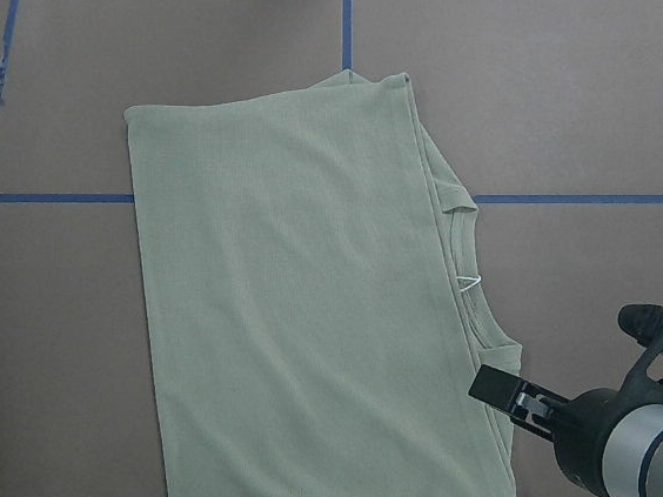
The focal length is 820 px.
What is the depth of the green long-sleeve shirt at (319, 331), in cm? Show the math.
Edges: (152, 349), (486, 313)
Real size ≈ 34.1 cm
Size in pixels = sqrt((486 - 152)^2 + (349 - 313)^2) = 336 px
Depth = focal length * real size / size in pixels = 820 * 34.1 / 336 = 83.2 cm
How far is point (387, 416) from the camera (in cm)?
79.9
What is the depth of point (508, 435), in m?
0.81
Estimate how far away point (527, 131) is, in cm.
93.0
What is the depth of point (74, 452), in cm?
79.8
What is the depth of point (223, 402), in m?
0.81
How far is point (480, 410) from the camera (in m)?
0.81
